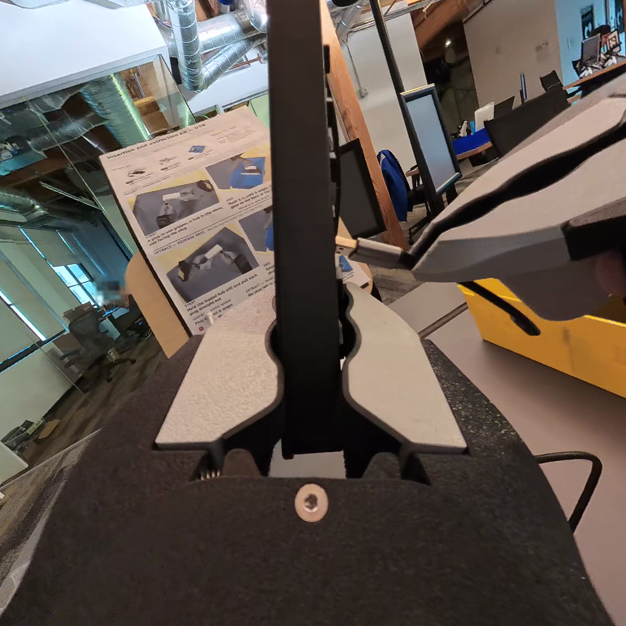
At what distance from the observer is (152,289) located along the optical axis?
414 mm

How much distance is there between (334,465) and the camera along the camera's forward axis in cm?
37.0

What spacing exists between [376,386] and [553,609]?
0.046 metres

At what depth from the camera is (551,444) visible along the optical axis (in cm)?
28.6

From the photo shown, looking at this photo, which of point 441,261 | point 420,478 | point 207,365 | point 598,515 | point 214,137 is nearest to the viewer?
point 420,478

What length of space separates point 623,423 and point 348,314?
352mm

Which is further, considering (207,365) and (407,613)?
(207,365)

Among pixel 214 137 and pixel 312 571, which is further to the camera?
pixel 214 137

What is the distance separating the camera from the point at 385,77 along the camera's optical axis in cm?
463.3

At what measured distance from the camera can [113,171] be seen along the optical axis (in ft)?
1.525

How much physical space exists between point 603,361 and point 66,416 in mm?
4560

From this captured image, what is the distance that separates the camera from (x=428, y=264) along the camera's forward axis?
121mm

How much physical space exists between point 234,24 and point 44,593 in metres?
3.932

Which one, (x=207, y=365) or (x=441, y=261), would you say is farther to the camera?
(x=441, y=261)

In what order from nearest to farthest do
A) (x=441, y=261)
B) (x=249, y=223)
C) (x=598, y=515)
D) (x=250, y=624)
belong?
(x=250, y=624) < (x=441, y=261) < (x=598, y=515) < (x=249, y=223)

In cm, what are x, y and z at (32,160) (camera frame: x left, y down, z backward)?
(330.0, -179.5, -328.1)

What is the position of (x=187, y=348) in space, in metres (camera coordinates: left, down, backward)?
(0.039, 0.011, -0.089)

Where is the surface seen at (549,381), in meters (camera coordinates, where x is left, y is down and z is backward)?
(-0.289, 0.084, -0.344)

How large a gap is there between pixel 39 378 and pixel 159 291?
4.844 metres

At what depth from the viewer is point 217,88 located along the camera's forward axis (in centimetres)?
331.1

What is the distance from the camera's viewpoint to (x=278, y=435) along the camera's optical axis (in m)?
0.078

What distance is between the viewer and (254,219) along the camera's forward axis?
17.64 inches

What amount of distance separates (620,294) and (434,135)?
39.88 inches
